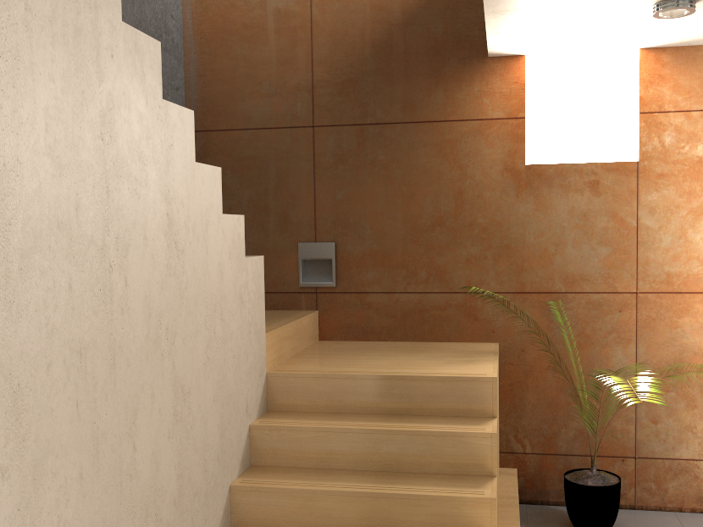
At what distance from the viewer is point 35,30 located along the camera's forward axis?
1792 mm

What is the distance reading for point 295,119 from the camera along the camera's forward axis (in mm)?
4417

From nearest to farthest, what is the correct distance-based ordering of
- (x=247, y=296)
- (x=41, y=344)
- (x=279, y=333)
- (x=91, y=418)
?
(x=41, y=344) → (x=91, y=418) → (x=247, y=296) → (x=279, y=333)

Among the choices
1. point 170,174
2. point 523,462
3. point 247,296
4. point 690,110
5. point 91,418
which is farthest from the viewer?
point 523,462

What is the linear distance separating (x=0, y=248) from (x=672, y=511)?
3786mm

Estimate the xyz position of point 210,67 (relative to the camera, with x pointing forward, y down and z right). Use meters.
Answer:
(4.50, -1.17, -0.84)

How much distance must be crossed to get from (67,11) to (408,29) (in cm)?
265

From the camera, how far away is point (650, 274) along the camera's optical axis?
4061 mm

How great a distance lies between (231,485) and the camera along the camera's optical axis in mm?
2995

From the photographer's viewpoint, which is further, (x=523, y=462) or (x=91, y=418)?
(x=523, y=462)

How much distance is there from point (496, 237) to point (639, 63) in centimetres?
120

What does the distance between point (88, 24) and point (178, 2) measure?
2635 mm

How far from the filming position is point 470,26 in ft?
13.8

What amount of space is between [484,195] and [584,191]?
54 centimetres

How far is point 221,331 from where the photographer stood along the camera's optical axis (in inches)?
115

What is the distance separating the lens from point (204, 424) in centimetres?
275

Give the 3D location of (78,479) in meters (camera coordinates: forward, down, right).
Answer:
(1.94, 0.56, -0.70)

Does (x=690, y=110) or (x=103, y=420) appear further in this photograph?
(x=690, y=110)

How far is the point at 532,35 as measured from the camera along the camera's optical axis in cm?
372

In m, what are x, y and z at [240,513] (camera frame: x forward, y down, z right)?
(2.99, 1.00, -0.44)

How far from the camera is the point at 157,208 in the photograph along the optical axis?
7.88 feet

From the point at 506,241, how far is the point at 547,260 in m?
0.25

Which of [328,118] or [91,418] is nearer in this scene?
[91,418]
